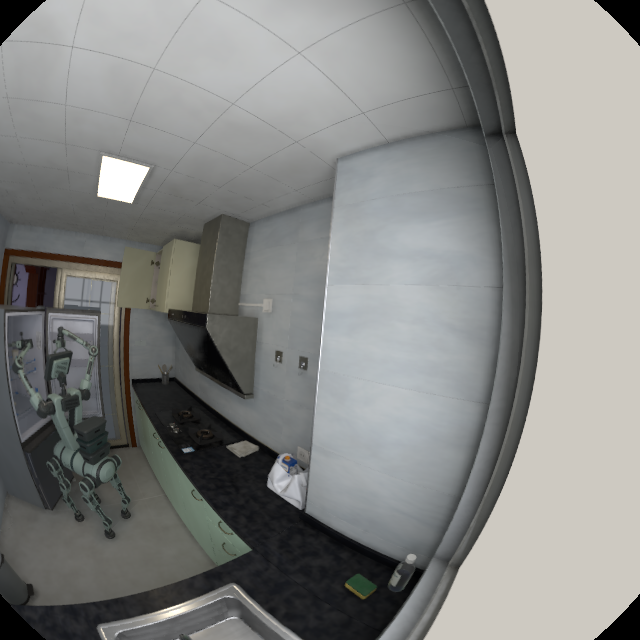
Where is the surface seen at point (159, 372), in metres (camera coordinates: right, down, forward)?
(-1.899, 0.621, 2.547)

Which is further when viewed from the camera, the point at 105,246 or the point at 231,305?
the point at 105,246

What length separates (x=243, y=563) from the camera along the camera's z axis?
0.595 meters

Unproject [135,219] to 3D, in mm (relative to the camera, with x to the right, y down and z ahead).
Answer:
(-1503, -819, 1574)

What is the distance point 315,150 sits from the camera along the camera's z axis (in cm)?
86.2

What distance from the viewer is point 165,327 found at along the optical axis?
8.512 feet

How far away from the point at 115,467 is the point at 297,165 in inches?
87.22

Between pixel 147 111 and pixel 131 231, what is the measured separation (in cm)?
180.1

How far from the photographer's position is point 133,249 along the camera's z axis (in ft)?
7.062

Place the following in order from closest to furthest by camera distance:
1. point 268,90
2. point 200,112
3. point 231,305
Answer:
point 268,90 → point 200,112 → point 231,305

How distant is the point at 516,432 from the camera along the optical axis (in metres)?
0.347

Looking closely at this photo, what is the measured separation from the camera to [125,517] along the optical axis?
115.9cm

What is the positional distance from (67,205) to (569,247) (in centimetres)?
244.9

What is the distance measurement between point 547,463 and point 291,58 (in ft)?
3.024

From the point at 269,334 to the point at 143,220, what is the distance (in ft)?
4.764

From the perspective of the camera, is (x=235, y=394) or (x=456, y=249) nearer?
(x=456, y=249)

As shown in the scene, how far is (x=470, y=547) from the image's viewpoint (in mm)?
344

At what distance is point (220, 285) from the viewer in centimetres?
163.8

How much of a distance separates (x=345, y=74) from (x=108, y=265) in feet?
9.075

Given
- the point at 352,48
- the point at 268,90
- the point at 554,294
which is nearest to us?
the point at 554,294

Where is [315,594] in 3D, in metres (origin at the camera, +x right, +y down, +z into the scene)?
(-0.015, 0.919, 0.490)

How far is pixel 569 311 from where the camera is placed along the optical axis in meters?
0.181

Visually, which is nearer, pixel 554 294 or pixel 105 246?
pixel 554 294
